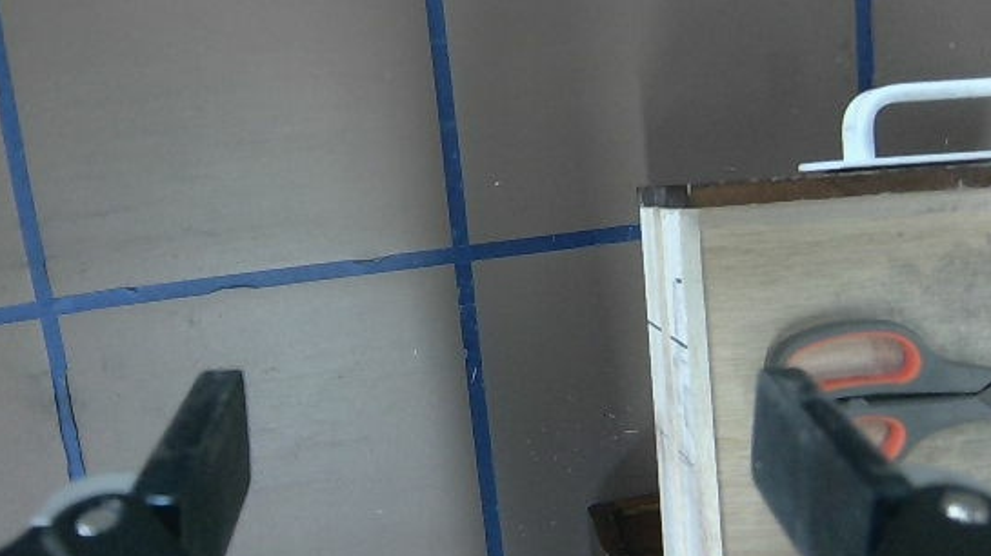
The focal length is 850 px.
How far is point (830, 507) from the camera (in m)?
0.113
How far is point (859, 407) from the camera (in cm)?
38.4
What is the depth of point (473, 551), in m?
0.507
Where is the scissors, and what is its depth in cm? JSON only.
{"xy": [900, 391], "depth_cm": 38.7}
